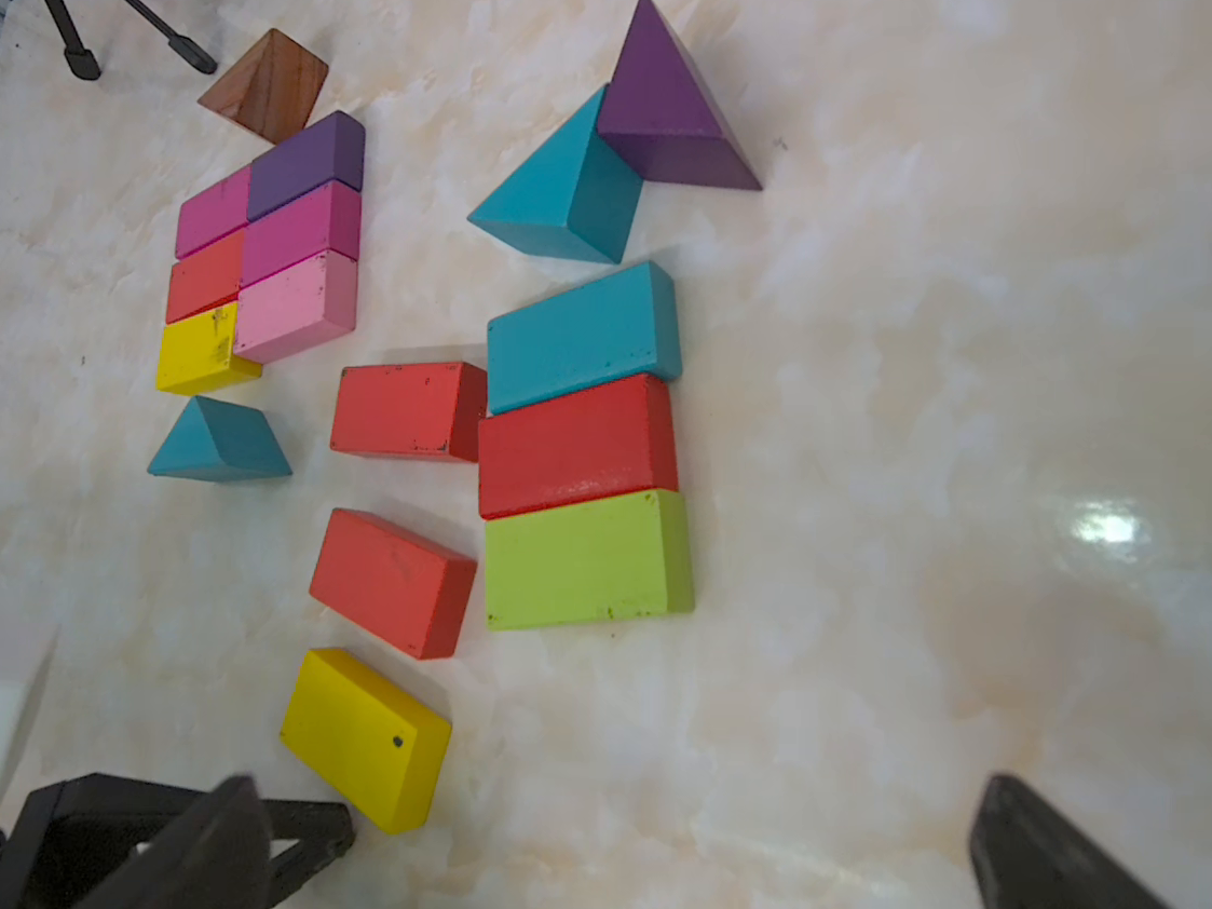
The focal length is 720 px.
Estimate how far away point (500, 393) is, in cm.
22.4
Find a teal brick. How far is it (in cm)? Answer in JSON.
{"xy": [594, 336], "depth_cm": 21.0}
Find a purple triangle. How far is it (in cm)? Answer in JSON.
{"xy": [658, 114], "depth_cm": 19.5}
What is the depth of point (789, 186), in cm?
20.3
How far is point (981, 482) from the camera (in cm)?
16.3
